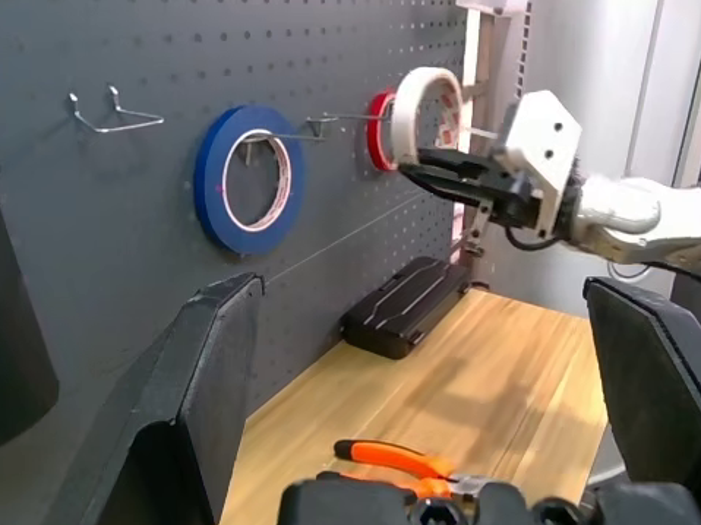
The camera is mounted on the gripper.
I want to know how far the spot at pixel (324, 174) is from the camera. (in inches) 21.9 in
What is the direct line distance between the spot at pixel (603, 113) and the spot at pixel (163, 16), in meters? 0.770 m
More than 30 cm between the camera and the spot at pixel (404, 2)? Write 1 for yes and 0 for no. 1
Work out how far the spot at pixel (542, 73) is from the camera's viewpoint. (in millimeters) 935 mm
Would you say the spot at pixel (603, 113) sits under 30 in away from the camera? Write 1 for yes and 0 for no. 0
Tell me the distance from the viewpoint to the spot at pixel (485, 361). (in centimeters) 61.3 cm
